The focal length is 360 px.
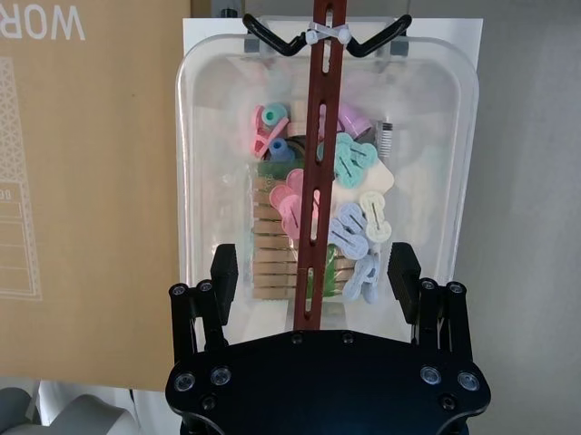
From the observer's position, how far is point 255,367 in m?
0.112

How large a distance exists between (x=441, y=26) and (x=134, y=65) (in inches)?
13.35

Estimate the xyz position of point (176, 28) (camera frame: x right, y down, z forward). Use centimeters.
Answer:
(-12.9, -21.8, 40.6)

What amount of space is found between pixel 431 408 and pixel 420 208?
301 millimetres

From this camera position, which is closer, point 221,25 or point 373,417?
point 373,417

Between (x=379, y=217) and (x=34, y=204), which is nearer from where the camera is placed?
(x=379, y=217)

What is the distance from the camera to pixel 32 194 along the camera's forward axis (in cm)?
46.6

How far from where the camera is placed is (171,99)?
424 millimetres

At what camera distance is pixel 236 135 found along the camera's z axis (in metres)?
0.369

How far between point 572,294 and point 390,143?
0.875 m

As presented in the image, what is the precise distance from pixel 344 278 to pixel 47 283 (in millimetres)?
414

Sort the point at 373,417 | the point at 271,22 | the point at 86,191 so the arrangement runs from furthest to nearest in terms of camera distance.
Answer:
the point at 86,191
the point at 271,22
the point at 373,417

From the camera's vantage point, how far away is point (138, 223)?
46.2cm

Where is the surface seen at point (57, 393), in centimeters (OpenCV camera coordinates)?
(-39.0, 29.7, 59.5)

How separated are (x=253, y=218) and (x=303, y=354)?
0.268 metres

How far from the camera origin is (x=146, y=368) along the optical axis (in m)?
0.511

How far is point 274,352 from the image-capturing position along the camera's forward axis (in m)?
0.118

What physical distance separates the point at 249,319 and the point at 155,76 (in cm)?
30.5

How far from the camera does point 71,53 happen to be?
0.422m

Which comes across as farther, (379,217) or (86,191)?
(86,191)

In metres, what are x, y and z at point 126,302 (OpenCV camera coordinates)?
(-0.224, 0.117, 0.489)

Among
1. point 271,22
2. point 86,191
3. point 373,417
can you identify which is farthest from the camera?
point 86,191

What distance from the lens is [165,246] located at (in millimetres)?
466
